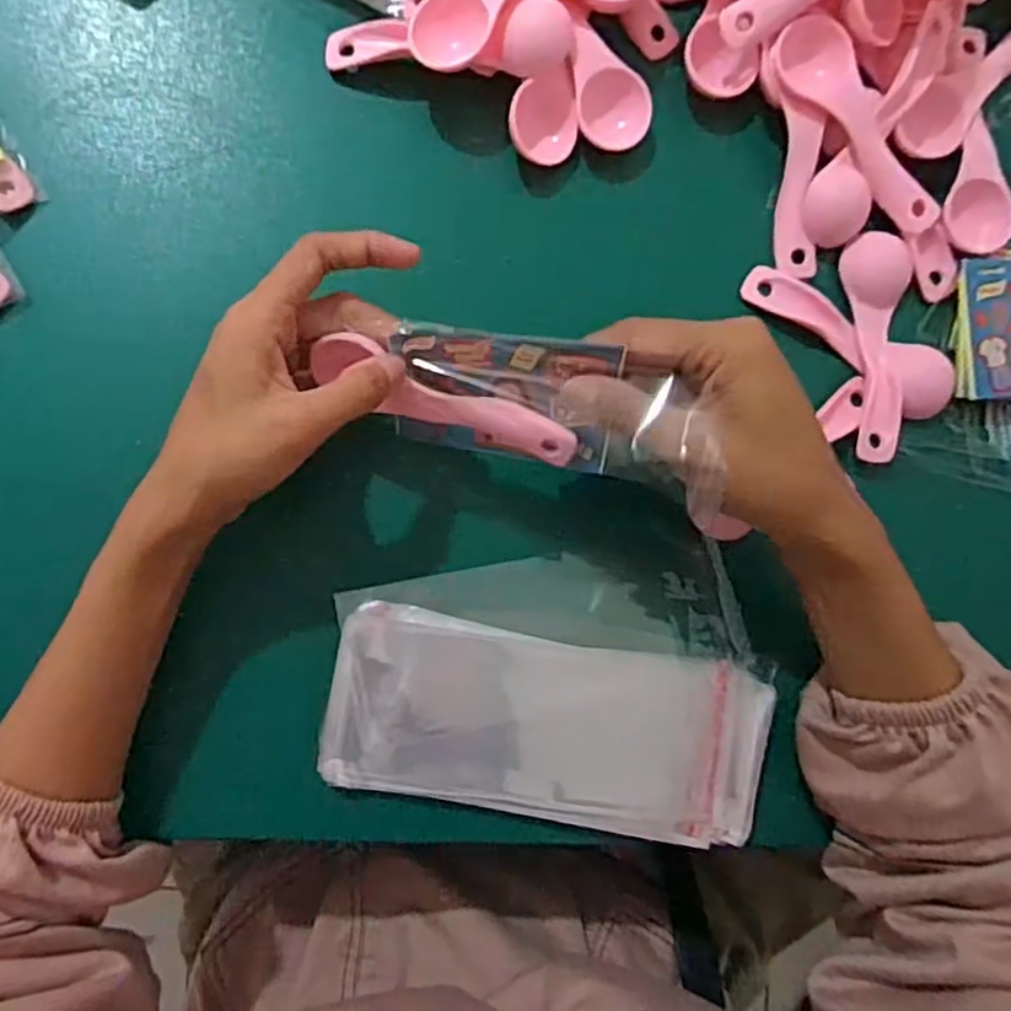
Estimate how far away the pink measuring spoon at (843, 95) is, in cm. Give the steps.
Edge pixels: (795, 19), (908, 235)
Actual span across the view: about 11.6 cm
Span in the image = sqrt((908 - 795)^2 + (235 - 19)^2) = 244 px
Focal length: about 750 px
Depth = focal length * actual span / span in the image = 750 * 11.6 / 244 = 35.7 cm
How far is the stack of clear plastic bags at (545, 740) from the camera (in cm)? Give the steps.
Edge pixels: (332, 689), (763, 763)
Actual span across the view: about 20.2 cm
Span in the image = sqrt((763 - 332)^2 + (763 - 689)^2) = 437 px
Depth = focal length * actual span / span in the image = 750 * 20.2 / 437 = 34.7 cm
